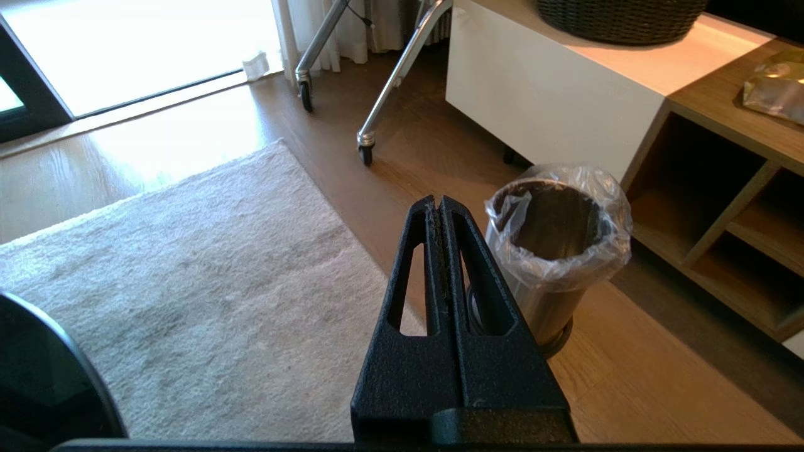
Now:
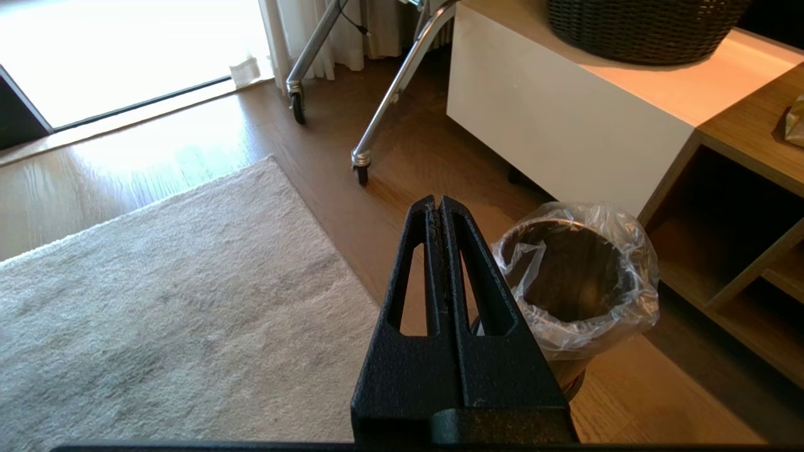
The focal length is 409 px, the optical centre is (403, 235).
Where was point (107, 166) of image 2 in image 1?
[127, 149]
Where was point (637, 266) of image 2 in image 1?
[612, 216]
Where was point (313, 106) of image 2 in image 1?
[320, 95]
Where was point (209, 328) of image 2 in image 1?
[226, 290]
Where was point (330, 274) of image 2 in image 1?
[338, 242]
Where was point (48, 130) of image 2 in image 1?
[71, 118]
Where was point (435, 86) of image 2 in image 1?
[436, 77]
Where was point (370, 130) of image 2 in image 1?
[375, 112]
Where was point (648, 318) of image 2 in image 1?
[620, 256]
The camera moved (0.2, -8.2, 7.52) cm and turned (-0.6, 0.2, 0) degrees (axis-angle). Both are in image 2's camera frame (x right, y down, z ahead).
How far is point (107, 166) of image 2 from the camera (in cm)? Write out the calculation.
Match in image 1: (127, 149)
Lens distortion: small
Without the rotation = (127, 149) rotated by (0.6, -0.2, 0) degrees = (124, 144)
Disparity in y = 144 - 166 = -22 px
Pixels from centre = 144 - 235 = -91 px
Depth = (focal length · move down - pixels from centre · move ahead) / disparity = (409 · (-8.2) - (-91) · 7.52) / (-22) = (-3353.8 - (-684.32)) / (-22) = -2669.48 / (-22) = 121.3 cm
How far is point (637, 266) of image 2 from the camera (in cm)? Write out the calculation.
Match in image 1: (612, 216)
Lens distortion: small
Without the rotation = (612, 216) rotated by (0.6, -0.2, 0) degrees = (610, 212)
Disparity in y = 212 - 266 = -54 px
Pixels from centre = 212 - 235 = -23 px
Depth = (focal length · move down - pixels from centre · move ahead) / disparity = (409 · (-8.2) - (-23) · 7.52) / (-54) = (-3353.8 - (-172.96)) / (-54) = -3180.84 / (-54) = 58.9 cm
